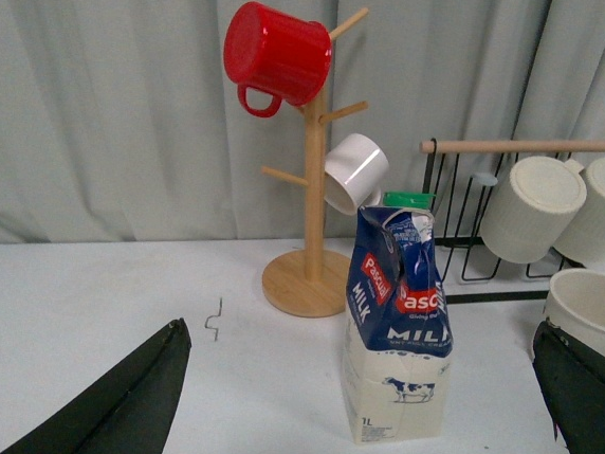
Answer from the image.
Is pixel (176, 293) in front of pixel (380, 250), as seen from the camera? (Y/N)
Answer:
N.
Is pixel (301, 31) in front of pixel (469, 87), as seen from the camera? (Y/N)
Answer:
Y.
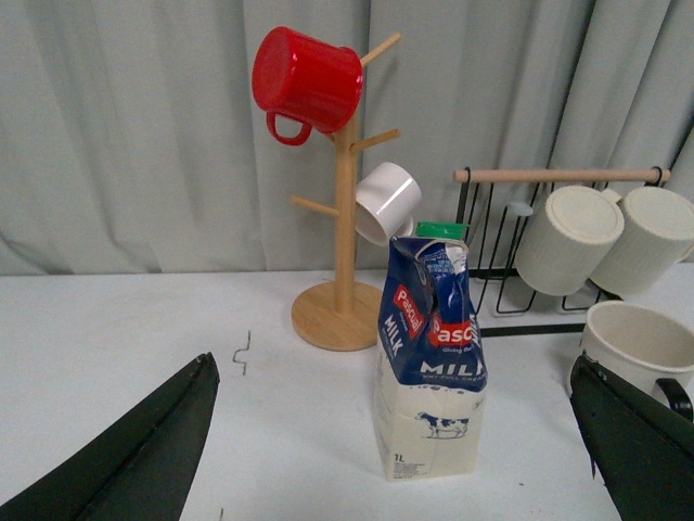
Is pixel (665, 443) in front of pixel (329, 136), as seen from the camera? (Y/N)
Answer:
Y.
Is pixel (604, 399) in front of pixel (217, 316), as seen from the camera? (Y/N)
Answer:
Y.
